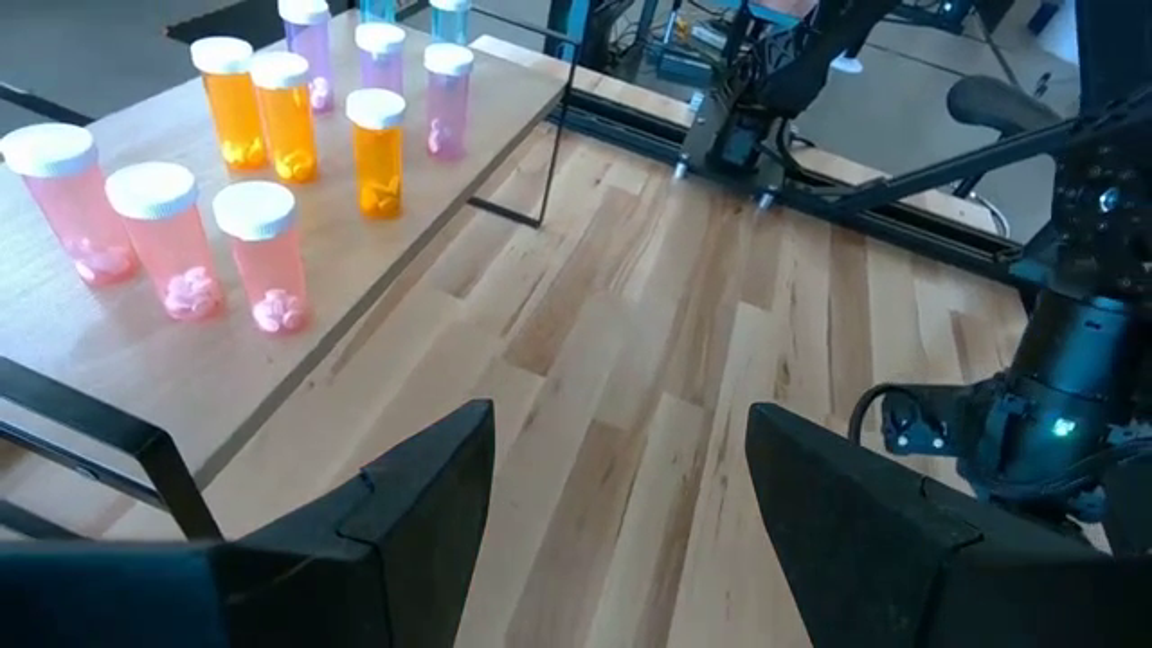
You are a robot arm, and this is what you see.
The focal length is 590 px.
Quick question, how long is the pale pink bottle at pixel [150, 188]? The true length of the pale pink bottle at pixel [150, 188], not its pixel size, is 6.4 cm.
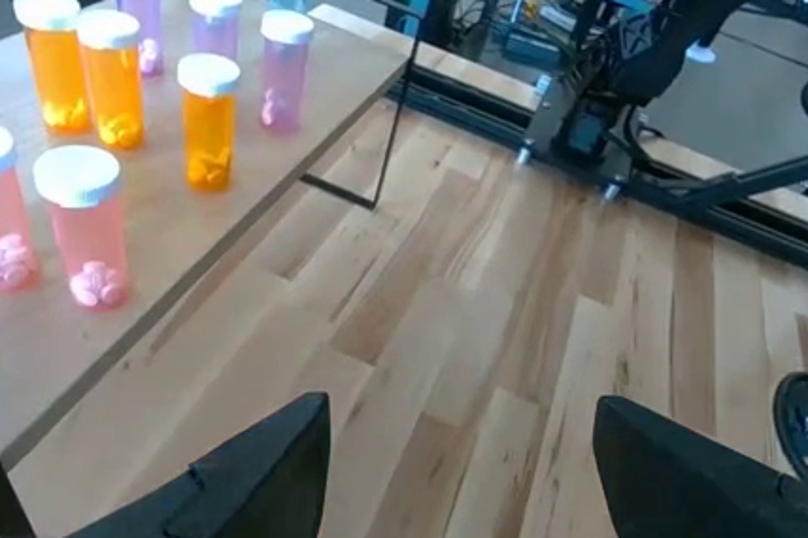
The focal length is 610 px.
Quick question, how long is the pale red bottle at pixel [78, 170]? The true length of the pale red bottle at pixel [78, 170], not its pixel size, is 6.2 cm.
